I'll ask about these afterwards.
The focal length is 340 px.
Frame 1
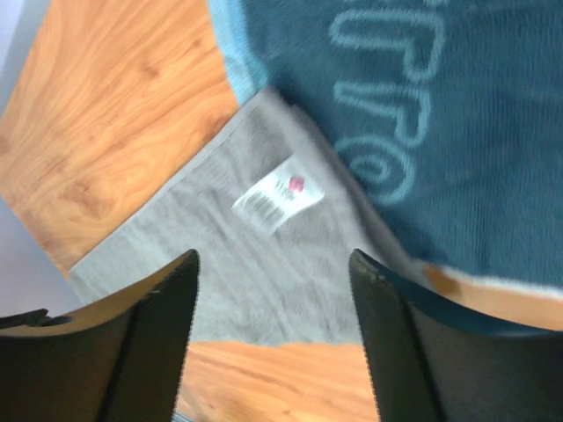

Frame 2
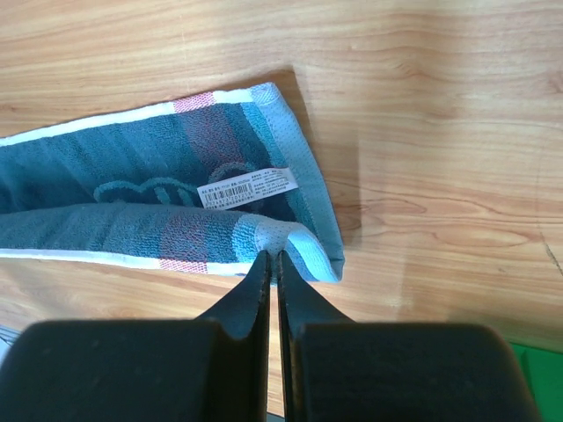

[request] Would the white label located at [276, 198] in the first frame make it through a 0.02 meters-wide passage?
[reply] no
